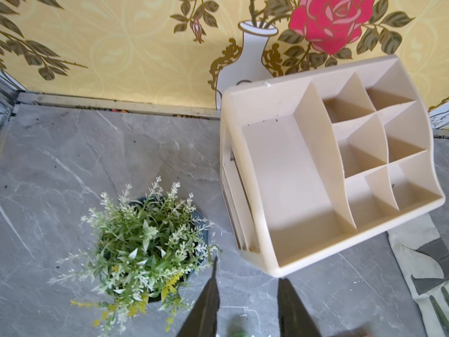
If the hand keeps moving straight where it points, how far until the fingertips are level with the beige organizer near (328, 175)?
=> The fingertips would draw level with the beige organizer near (328, 175) after a forward move of 12.3cm.
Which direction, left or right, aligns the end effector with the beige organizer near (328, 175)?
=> Aligning the TCP with the beige organizer near (328, 175) requires a shift to the right.
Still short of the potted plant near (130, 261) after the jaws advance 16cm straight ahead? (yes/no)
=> No
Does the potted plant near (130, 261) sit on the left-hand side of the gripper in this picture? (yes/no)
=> Yes
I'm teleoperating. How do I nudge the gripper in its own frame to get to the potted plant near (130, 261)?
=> The fingertips will meet the potted plant near (130, 261) after a gripper-frame move of 12.4cm left, 8.7cm down and 9.3cm forward.
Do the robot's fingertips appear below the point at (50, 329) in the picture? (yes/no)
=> No.
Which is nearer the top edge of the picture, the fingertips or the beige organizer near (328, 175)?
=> The beige organizer near (328, 175) is closer to the top edge than the fingertips.
